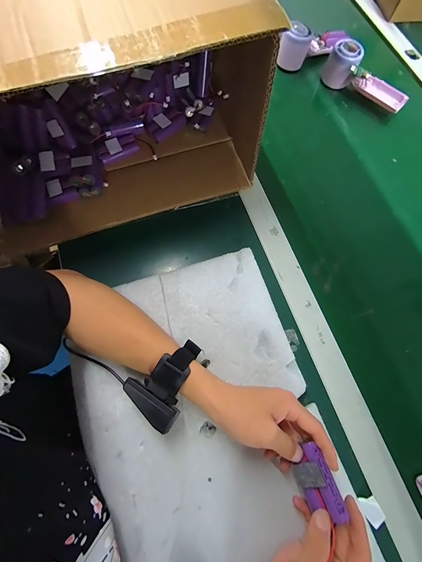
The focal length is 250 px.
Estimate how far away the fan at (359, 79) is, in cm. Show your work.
Edges: (326, 62), (408, 98)
Actual span ≈ 16.9 cm
Apparent span = sqrt((408 - 326)^2 + (98 - 62)^2) = 90 px
Distance = focal length * actual span / apparent span = 250 * 16.9 / 90 = 46.9 cm
